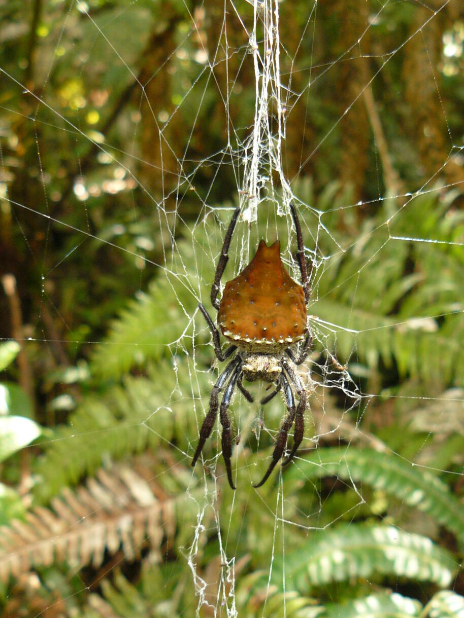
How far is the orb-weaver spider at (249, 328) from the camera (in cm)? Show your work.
Edge pixels: (239, 209), (227, 480)
Physical size ≈ 5.0 cm
Size in pixels = √((239 − 227)² + (480 − 209)²) = 271 px
Focal length ≈ 760 px
Distance from the camera = focal length × physical size / size in pixels = 760 × 5.0 / 271 = 14.0 cm
